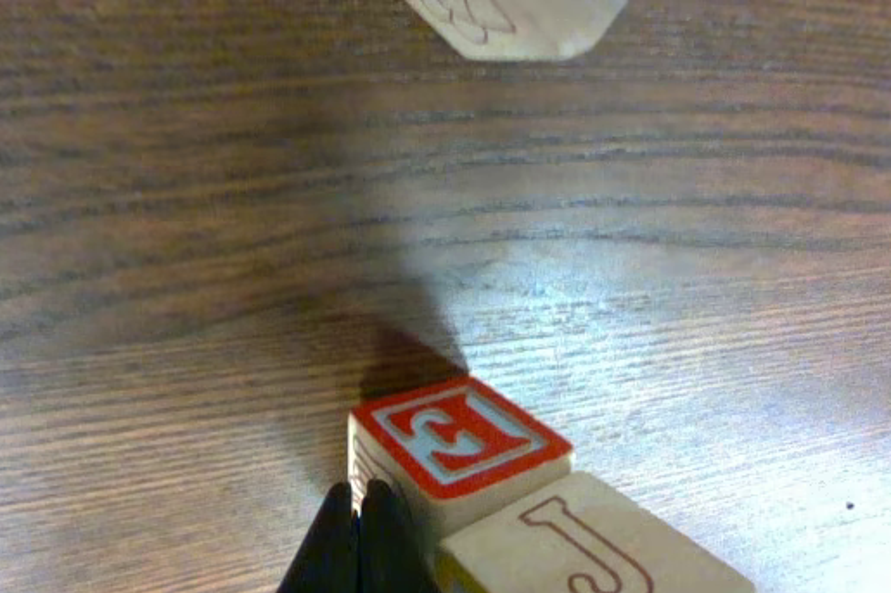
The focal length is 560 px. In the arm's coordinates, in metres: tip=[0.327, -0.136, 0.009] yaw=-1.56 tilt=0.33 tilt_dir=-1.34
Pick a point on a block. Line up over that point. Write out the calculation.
Block: pixel (573, 559)
Going straight down, the gripper lands at: (327, 443)
Gap right in the image ~ 0.023 m
Gap up in the image ~ 0.006 m (measured in the arm's xy plane; from this camera angle, the point appears below the landing spot)
Image right, in the arm's axes = (cos(yaw), sin(yaw)) = (cos(-1.56), sin(-1.56)) = (0.011, -1.000)
Image up, in the arm's axes = (-sin(yaw), cos(yaw)) = (1.000, 0.011)
Move = gap right * image right + gap up * image up = 0.023 * (0.011, -1.000) + 0.006 * (1.000, 0.011) = (0.006, -0.023) m
Target = tip + move = (0.327, -0.136) + (0.006, -0.023) = (0.333, -0.159) m
Length of the move = sqrt(0.006**2 + (-0.023)**2) = 0.024 m
Already lined up (within 0.02 m)? 0.024 >= 0.02, so no
